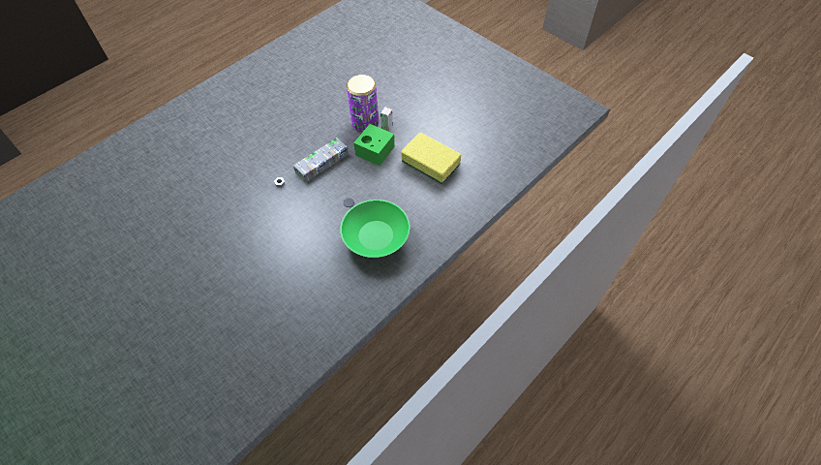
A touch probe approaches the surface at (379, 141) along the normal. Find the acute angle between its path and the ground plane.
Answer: 89 degrees
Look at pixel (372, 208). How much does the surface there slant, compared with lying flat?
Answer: 42 degrees
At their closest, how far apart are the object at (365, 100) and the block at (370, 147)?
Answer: 0.011 metres
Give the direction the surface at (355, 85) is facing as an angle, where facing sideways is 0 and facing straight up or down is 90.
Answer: 89 degrees
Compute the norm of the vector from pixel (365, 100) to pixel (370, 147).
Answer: 0.104 metres
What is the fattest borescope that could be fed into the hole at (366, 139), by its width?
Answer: 0.024 metres
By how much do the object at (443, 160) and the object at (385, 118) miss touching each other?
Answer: 0.079 metres
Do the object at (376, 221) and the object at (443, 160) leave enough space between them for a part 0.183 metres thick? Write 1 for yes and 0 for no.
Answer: 0
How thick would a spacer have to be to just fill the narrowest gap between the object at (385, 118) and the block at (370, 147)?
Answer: 0.032 metres
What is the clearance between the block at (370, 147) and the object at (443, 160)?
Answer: 0.036 metres
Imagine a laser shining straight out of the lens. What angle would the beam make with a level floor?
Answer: 57 degrees
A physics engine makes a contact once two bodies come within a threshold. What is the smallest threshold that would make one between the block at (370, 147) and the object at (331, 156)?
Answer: 0.016 metres
